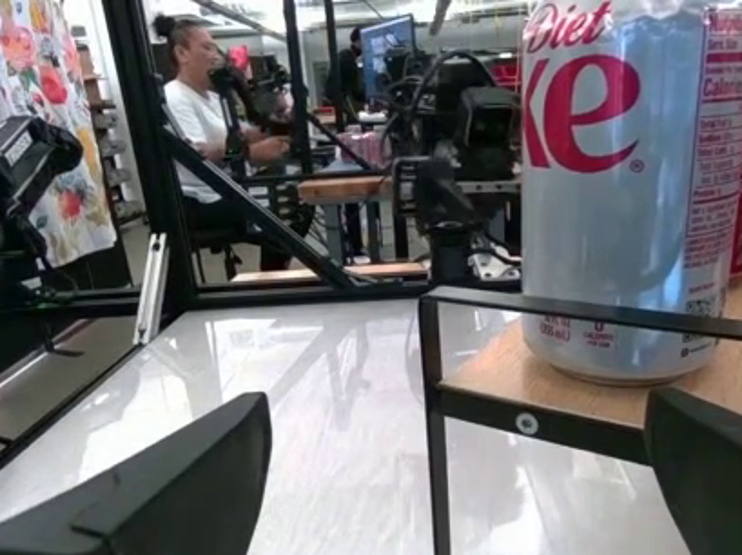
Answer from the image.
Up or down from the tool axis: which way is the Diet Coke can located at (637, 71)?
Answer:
To aim directly at the Diet Coke can located at (637, 71), the end effector must shift, in its own frame, up.
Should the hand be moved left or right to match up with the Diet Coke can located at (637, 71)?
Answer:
The answer is right.
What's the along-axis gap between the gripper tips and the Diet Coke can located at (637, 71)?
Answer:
The Diet Coke can located at (637, 71) is 68 millimetres ahead.
